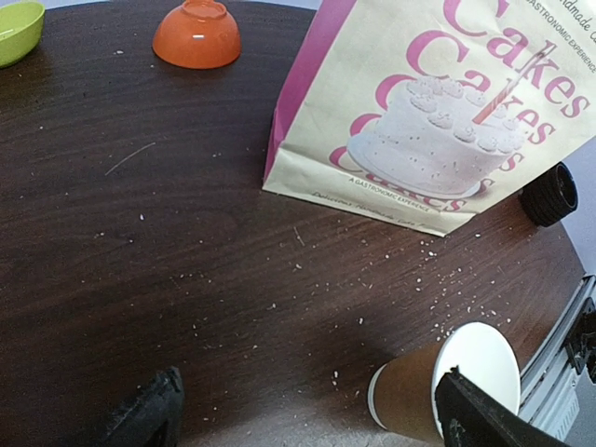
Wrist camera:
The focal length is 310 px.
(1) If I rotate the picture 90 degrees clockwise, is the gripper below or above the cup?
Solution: above
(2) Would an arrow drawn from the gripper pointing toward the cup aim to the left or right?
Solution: right
